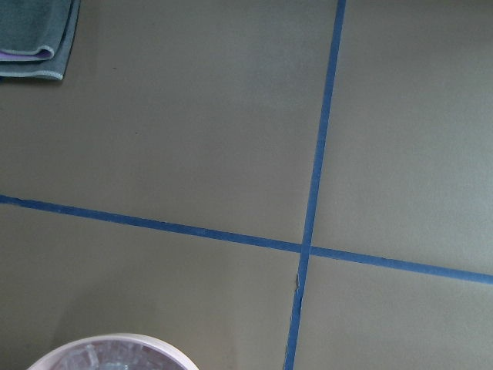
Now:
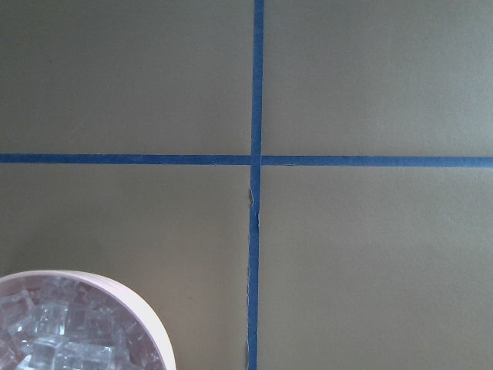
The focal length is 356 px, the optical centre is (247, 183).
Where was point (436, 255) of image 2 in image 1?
[452, 358]
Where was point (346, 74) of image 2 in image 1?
[391, 187]
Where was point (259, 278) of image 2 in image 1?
[295, 358]
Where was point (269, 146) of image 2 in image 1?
[318, 239]
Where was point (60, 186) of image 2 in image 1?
[126, 246]
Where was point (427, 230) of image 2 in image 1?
[447, 335]
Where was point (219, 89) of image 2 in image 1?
[281, 182]
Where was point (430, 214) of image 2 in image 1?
[451, 321]
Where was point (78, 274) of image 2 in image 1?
[153, 343]
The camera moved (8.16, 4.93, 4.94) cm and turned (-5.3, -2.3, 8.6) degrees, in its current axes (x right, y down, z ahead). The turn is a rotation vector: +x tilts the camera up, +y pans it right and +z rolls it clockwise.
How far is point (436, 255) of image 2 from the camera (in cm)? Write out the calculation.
Same point in image 1: (452, 358)
Lens distortion: small
Without the rotation = (452, 358) rotated by (5.3, 2.3, -8.6) degrees = (485, 290)
Disparity in x = 485 - 436 = 49 px
Pixels from centre = 485 - 247 = 238 px
Depth = (focal length · move right - pixels from centre · move ahead) / disparity = (356 · 8.16 - 238 · 4.94) / 49 = (2904.96 - 1175.72) / 49 = 1729.24 / 49 = 35.3 cm
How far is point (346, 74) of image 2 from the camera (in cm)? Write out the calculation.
Same point in image 1: (391, 187)
Lens distortion: small
Without the rotation = (391, 187) rotated by (5.3, 2.3, -8.6) degrees = (405, 131)
Disparity in x = 405 - 346 = 59 px
Pixels from centre = 405 - 247 = 158 px
Depth = (focal length · move right - pixels from centre · move ahead) / disparity = (356 · 8.16 - 158 · 4.94) / 59 = (2904.96 - 780.52) / 59 = 2124.44 / 59 = 36.0 cm
